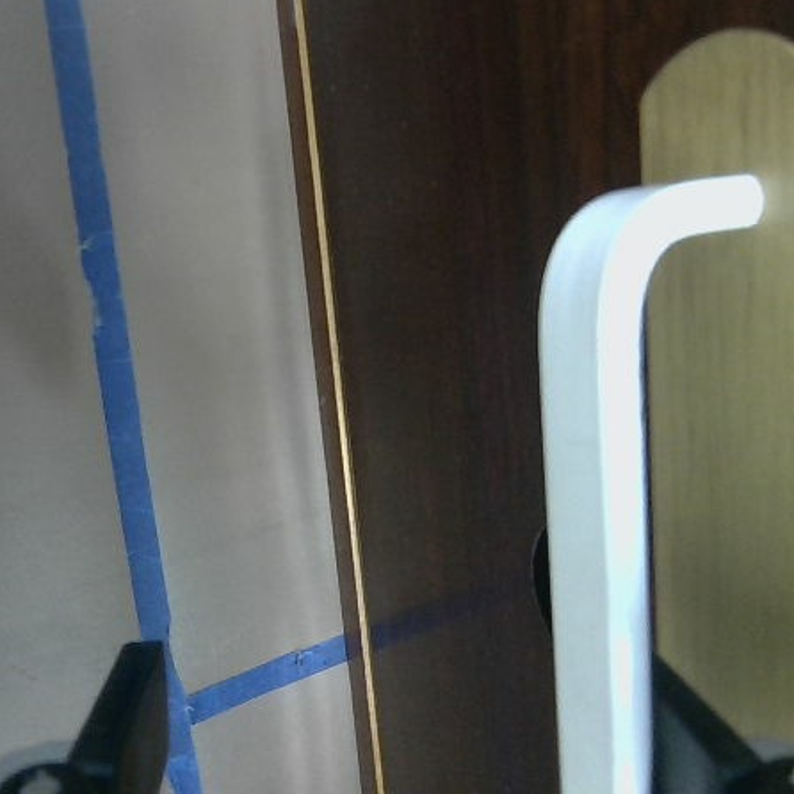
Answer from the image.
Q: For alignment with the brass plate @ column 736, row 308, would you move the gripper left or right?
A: right
